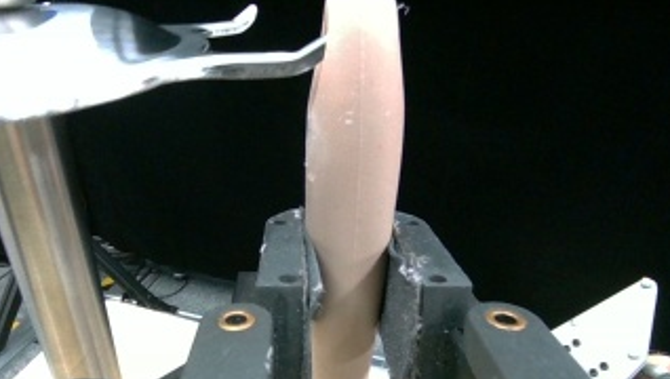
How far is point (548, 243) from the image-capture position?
0.964m

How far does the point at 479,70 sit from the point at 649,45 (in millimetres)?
257

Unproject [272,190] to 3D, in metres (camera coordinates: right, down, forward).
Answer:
(-0.158, 0.004, 1.149)

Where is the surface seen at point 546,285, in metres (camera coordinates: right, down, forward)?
(0.458, 0.209, 1.010)

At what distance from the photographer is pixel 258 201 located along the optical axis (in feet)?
3.865

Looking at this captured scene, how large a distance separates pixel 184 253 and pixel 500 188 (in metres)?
0.905

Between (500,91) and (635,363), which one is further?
(500,91)

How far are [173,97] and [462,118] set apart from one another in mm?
675

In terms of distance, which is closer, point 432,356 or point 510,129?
point 432,356

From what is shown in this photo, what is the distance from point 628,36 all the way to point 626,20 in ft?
0.088

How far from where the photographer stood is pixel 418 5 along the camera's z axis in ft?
2.744

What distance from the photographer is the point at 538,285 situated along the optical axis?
1015 millimetres

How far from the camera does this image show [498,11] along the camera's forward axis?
0.810 m

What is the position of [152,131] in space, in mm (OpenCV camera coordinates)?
(-474, -150, 1168)

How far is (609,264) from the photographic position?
0.950 meters

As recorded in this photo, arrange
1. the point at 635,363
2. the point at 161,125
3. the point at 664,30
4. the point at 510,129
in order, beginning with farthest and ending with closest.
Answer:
1. the point at 161,125
2. the point at 510,129
3. the point at 664,30
4. the point at 635,363

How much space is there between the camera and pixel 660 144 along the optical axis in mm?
831

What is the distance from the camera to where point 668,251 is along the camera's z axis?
0.910 meters

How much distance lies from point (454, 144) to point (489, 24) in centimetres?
22.5

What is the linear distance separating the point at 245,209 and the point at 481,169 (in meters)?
0.599

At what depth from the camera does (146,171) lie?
4.054ft

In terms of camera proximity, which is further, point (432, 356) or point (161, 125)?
point (161, 125)

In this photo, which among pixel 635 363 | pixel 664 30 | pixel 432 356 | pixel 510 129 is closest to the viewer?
pixel 432 356
